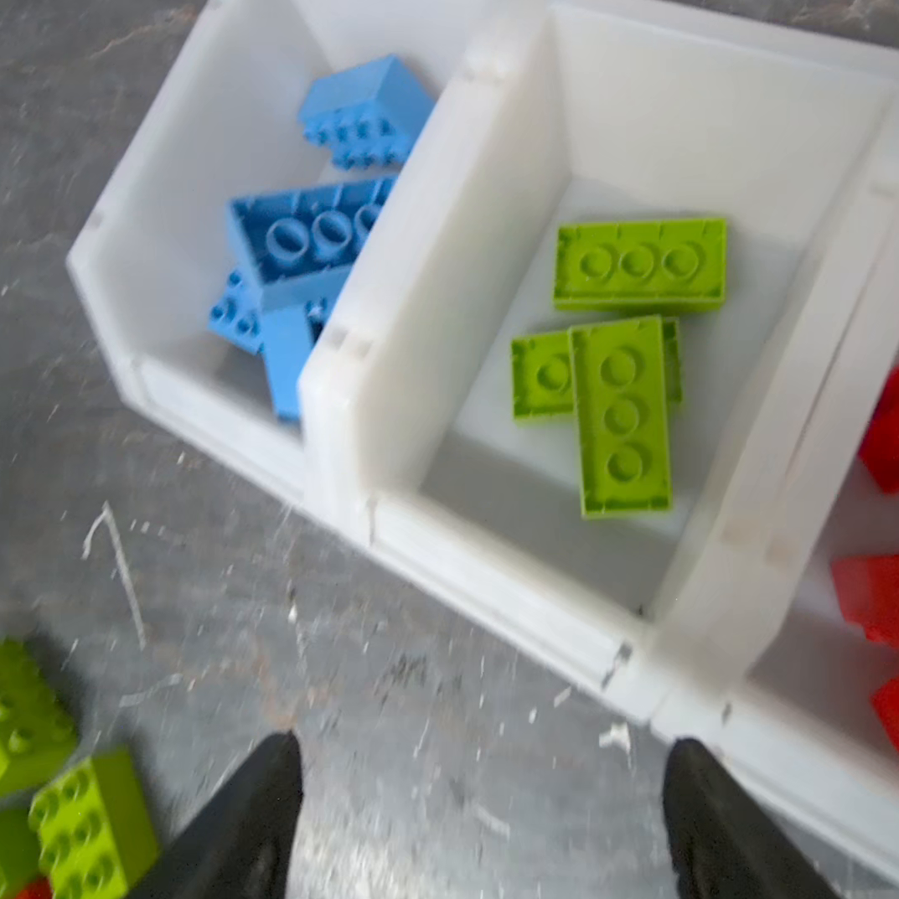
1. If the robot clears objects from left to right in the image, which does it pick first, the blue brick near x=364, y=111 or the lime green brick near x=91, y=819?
the lime green brick
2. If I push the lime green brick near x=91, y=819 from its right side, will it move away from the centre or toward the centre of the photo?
away from the centre
